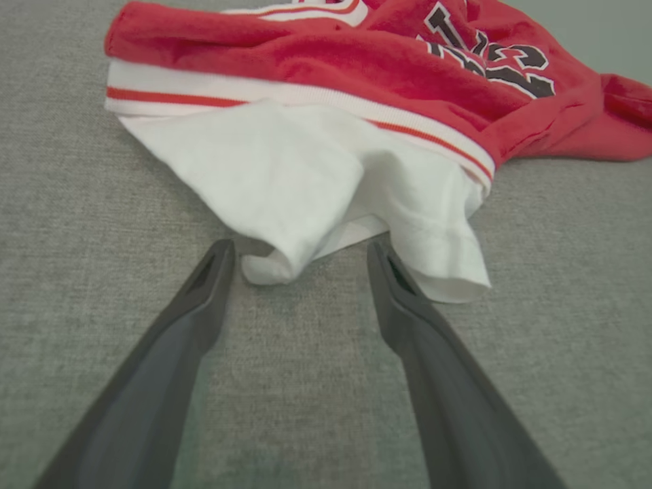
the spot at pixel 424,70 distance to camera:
15.3 cm
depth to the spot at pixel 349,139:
10.6 cm
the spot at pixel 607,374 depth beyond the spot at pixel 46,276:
4.0 cm
